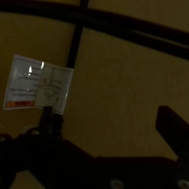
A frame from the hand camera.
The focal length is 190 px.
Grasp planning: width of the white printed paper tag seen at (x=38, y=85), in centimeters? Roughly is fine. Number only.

6

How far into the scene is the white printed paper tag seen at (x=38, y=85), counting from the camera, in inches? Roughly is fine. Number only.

7

